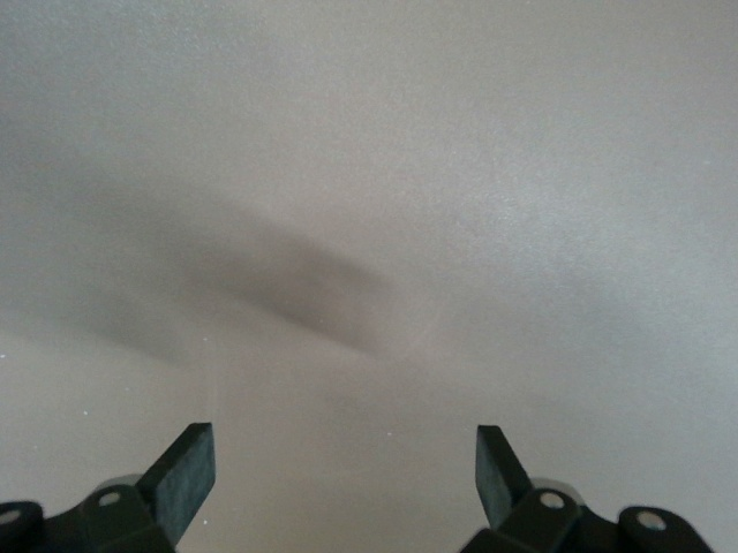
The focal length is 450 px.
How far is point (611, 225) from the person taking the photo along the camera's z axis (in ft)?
0.668

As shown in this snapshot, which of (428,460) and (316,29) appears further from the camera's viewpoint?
(428,460)

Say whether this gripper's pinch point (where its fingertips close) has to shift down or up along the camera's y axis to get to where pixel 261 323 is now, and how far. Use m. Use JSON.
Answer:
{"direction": "up", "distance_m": 0.044}

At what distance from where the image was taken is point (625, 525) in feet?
0.315

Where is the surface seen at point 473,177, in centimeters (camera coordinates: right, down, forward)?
(4.3, -4.4, 18.9)

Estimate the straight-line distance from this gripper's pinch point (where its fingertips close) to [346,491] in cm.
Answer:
8.9

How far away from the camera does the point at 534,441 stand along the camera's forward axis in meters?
0.241

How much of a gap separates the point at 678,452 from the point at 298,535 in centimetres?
22.2

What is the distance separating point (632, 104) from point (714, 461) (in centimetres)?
21.6

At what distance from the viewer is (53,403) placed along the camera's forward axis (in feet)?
0.663

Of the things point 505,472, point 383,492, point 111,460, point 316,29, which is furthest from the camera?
point 383,492

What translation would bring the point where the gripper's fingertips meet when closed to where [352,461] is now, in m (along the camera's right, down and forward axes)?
(0.000, 0.031, 0.067)

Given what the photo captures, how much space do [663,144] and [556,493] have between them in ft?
0.538

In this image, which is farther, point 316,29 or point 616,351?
point 616,351

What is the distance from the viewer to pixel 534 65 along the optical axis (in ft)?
0.580

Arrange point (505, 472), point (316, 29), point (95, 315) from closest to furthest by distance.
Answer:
point (505, 472)
point (316, 29)
point (95, 315)

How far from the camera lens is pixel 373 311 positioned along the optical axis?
20.5 cm

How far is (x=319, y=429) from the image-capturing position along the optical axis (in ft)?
0.730

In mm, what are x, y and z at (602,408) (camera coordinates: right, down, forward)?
(124, 68, 239)

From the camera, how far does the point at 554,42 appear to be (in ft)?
0.573

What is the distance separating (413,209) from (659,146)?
4.39 inches

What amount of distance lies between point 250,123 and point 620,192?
0.532 feet

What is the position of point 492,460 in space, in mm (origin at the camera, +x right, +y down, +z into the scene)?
(35, 52, 129)

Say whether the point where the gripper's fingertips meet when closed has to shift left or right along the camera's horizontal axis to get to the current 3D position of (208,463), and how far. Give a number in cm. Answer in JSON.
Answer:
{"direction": "left", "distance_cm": 4.4}

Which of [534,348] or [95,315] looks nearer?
[95,315]

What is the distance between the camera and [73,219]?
0.177m

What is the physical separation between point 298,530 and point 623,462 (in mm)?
187
